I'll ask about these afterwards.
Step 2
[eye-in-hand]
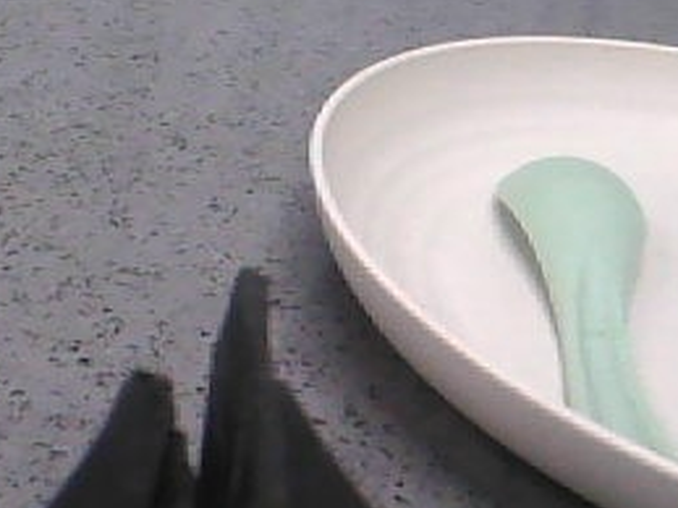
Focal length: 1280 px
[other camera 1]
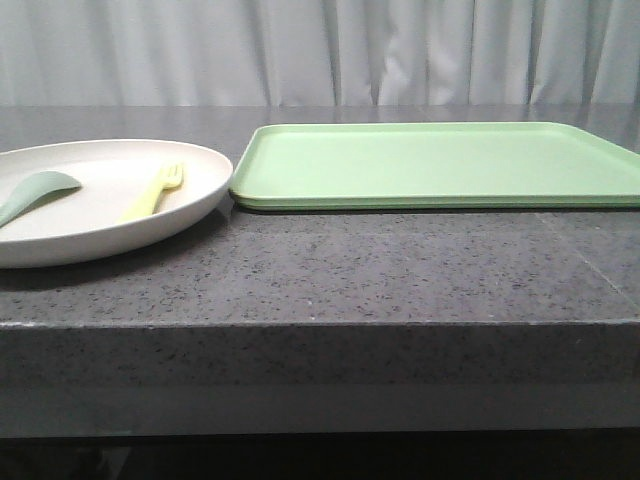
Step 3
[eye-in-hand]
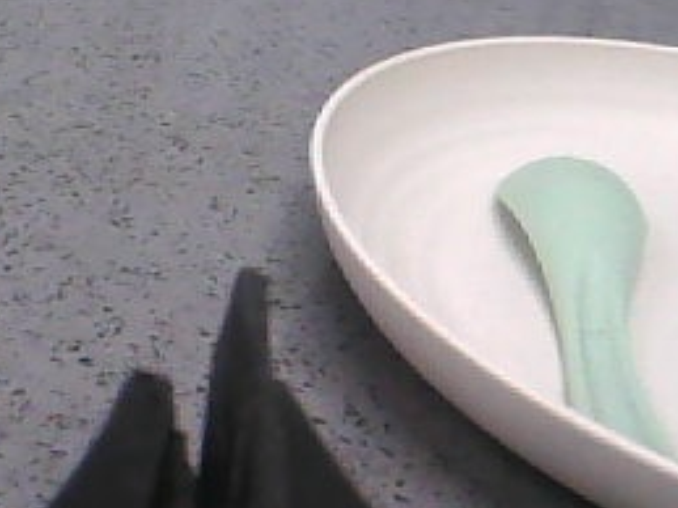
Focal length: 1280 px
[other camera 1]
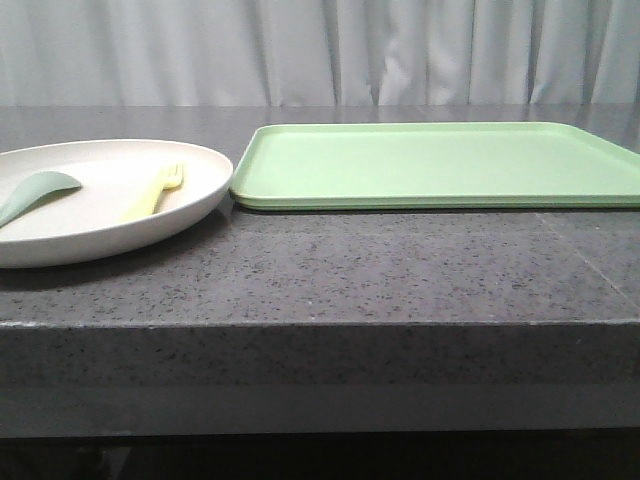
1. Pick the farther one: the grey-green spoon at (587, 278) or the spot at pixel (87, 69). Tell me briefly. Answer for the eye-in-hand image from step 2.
It's the spot at pixel (87, 69).
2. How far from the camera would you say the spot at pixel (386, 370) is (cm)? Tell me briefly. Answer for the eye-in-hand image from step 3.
Estimated at 27.5 cm.
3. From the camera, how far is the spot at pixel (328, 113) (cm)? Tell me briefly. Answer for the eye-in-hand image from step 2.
30.9 cm from the camera.
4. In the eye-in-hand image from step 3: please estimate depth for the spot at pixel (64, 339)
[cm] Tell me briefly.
Looks like 26.3 cm.
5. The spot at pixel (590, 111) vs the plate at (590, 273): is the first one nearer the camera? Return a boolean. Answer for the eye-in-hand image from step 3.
False
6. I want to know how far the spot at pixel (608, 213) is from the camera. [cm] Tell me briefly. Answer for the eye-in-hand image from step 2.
It's roughly 32.9 cm from the lens.
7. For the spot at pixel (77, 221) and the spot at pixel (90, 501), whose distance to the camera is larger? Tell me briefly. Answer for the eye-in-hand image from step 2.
The spot at pixel (77, 221) is more distant.
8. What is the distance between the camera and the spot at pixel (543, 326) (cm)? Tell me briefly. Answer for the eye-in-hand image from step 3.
The depth is 30.4 cm.
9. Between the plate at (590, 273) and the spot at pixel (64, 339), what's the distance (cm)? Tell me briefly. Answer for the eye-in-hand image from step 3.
Estimated: 12.7 cm.
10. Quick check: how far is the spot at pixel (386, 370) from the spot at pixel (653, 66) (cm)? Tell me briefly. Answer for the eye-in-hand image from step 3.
Straight line: 16.7 cm.
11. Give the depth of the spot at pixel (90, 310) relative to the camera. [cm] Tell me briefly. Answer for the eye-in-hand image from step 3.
Maybe 27.4 cm.
